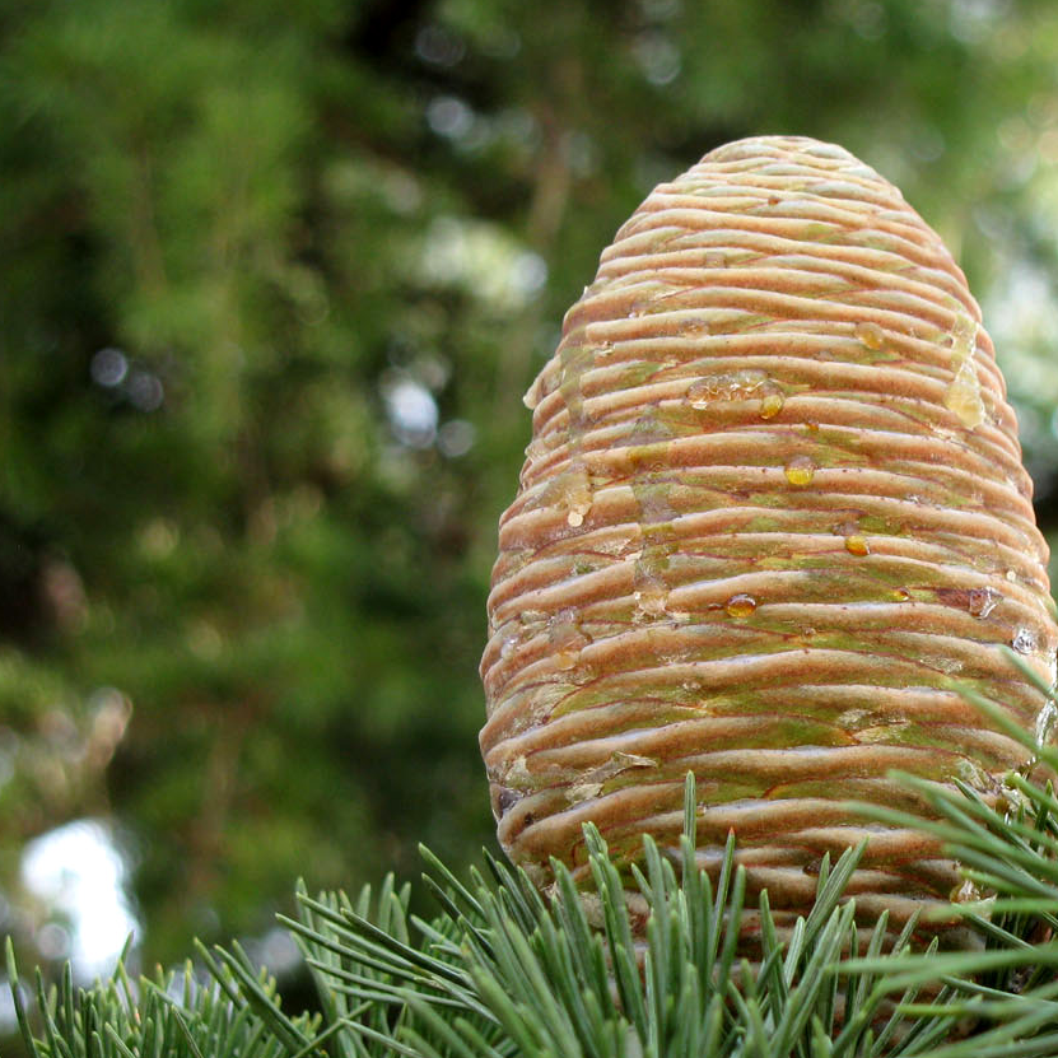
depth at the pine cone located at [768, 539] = 24.1 centimeters
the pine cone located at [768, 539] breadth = 5.6 centimeters
